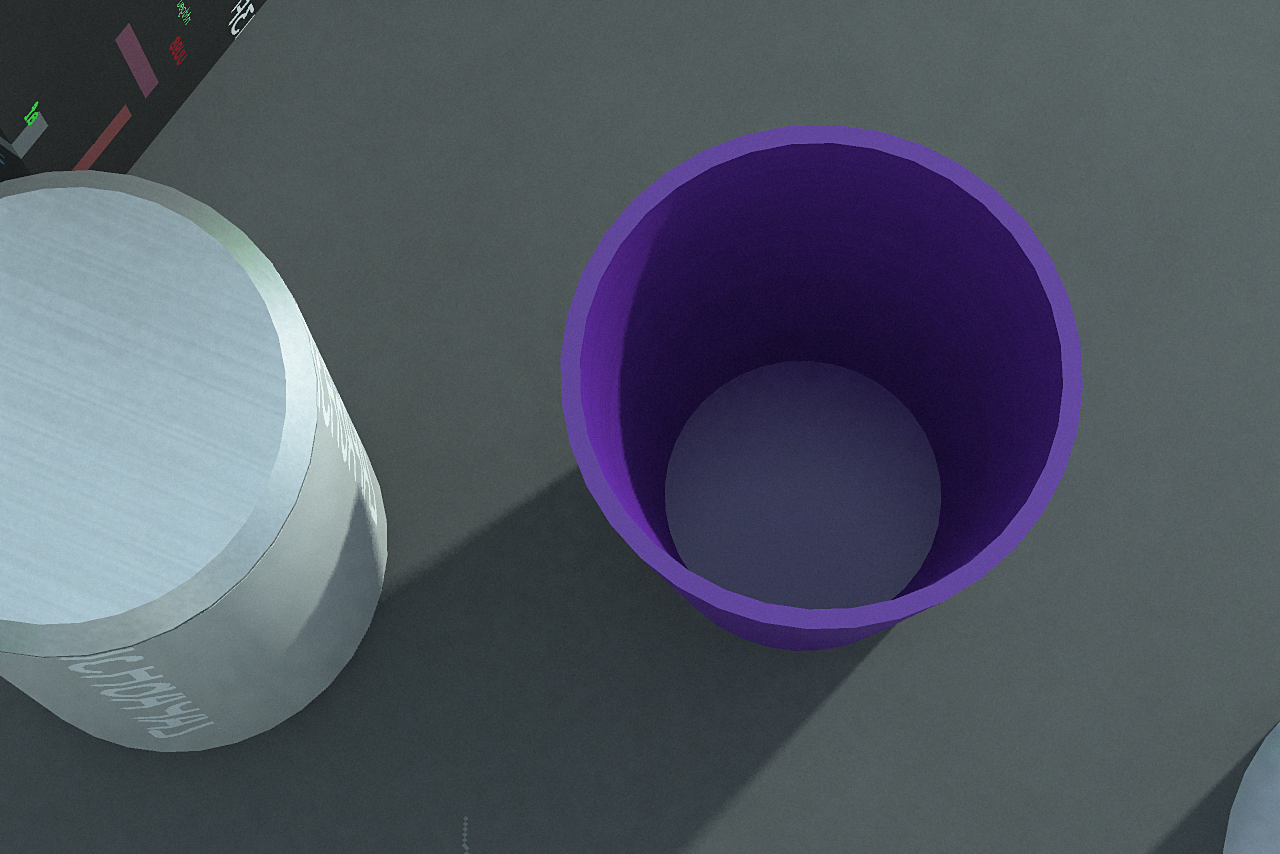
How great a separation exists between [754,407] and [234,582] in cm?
13.8

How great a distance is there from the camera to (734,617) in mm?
465

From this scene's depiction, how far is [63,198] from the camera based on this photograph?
1.469 ft

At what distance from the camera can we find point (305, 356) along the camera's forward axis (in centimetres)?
44.4

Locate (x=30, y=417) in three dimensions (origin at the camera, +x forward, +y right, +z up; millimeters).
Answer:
(440, -89, 1)

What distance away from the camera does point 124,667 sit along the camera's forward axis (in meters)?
0.449

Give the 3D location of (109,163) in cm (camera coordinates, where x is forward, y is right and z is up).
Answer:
(55.3, -9.7, 4.8)

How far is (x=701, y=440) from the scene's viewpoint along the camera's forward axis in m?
0.546

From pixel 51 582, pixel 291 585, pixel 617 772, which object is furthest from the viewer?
pixel 617 772

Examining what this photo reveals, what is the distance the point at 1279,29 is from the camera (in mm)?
567

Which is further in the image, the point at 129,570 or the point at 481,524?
the point at 481,524

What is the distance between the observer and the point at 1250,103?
56.4 cm

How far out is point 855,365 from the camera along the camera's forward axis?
54.6 cm

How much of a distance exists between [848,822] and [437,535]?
9.0 cm

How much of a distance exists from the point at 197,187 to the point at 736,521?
0.392 ft

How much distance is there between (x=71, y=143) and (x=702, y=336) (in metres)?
0.117

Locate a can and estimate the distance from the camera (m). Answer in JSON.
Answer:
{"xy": [169, 472], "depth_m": 0.437}

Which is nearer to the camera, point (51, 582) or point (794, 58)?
point (51, 582)
